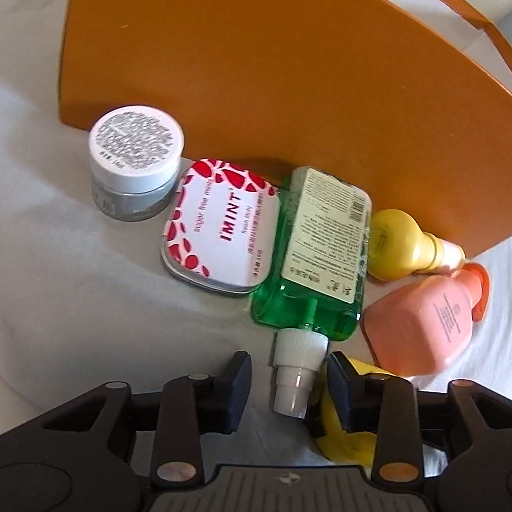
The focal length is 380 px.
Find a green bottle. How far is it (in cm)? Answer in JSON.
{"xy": [311, 295], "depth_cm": 16.1}
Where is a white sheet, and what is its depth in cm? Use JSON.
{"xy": [21, 300], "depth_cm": 12.3}
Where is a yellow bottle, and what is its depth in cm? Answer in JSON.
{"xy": [401, 250], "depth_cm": 19.0}
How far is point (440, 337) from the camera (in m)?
0.167
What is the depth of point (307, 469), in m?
0.061
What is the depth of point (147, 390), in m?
0.137
